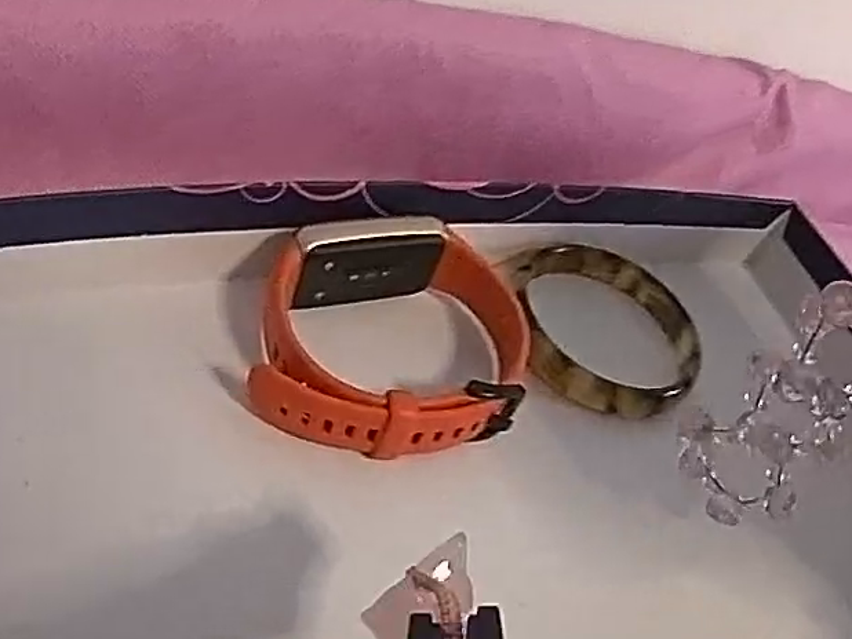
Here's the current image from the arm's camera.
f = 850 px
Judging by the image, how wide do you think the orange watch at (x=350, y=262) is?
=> 7 centimeters
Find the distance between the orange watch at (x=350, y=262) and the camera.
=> 21 centimeters
